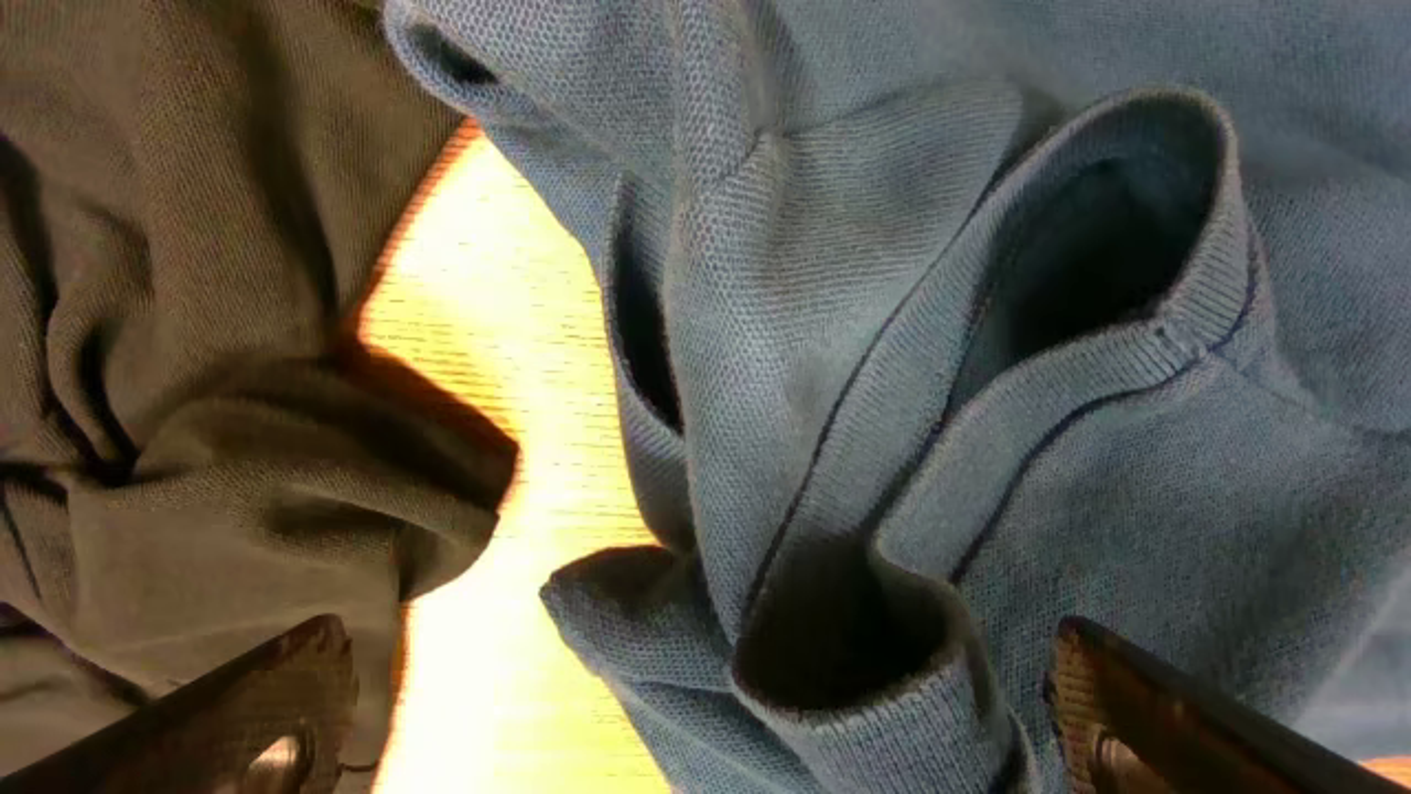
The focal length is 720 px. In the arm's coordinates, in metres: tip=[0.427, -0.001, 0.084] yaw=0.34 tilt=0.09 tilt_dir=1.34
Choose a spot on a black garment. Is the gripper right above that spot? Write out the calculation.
Black garment: at (237, 499)
Going straight down, the gripper lands at: (694, 549)
Gap right in the image ≈ -0.090 m
Gap up in the image ≈ -0.005 m (as if seen from straight overhead; perspective puts the point's pixel above the landing spot)
Image right, in the arm's axes = (cos(yaw), sin(yaw)) = (cos(0.34), sin(0.34)) = (0.943, 0.333)
Image up, in the arm's axes = (-sin(yaw), cos(yaw)) = (-0.333, 0.943)
Move = gap right × image right + gap up × image up = -0.090 × (0.943, 0.333) + (-0.005) × (-0.333, 0.943) = (-0.083, -0.035) m
Goal = tip + move = (0.427, -0.001) + (-0.083, -0.035) = (0.344, -0.036) m
Length of the move = √((-0.083)² + (-0.035)²) = 0.090 m
Lined up (within 0.02 m)? 0.090 ≥ 0.02, so no
